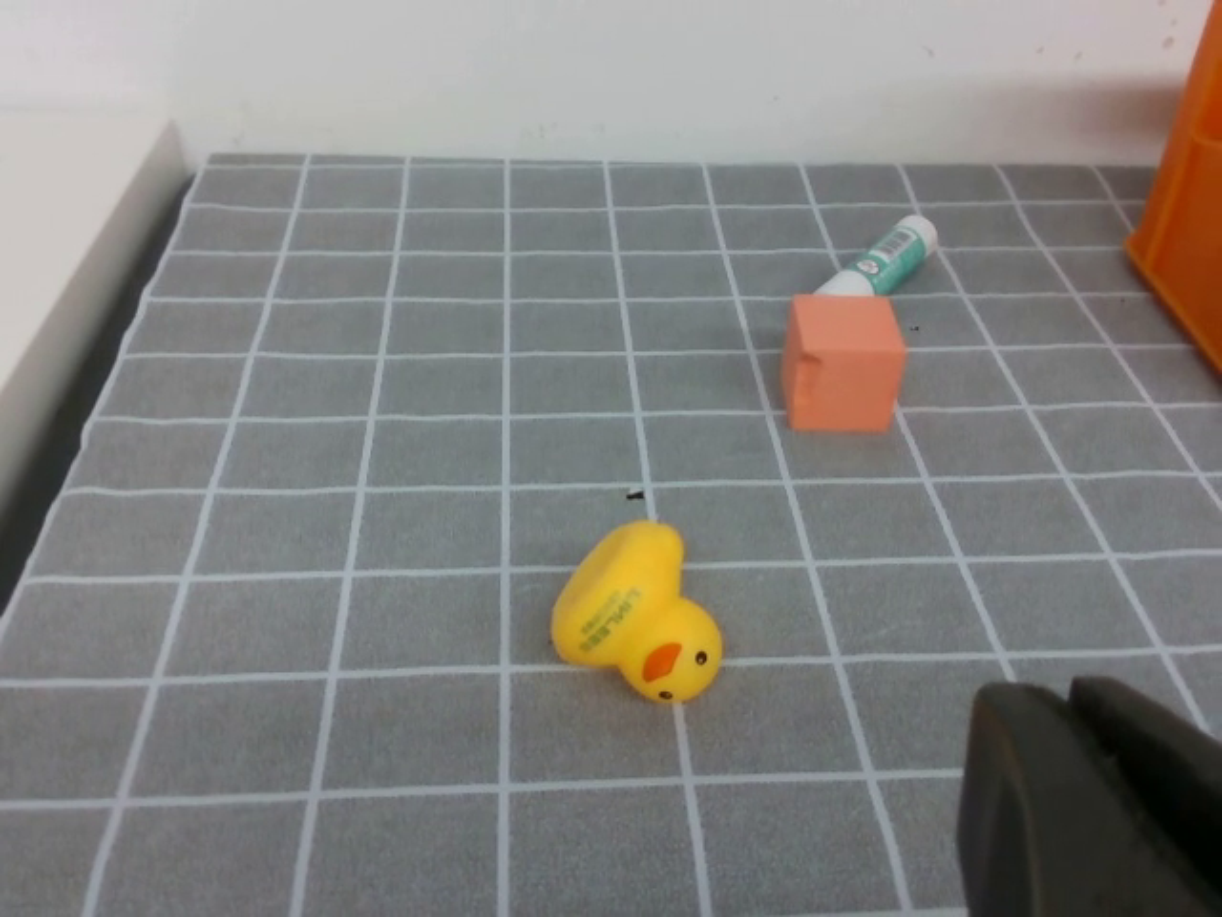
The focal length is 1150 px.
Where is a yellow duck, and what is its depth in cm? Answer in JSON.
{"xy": [621, 616], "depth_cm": 30.9}
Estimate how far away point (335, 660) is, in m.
0.339
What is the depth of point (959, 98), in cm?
58.9
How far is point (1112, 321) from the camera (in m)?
0.492
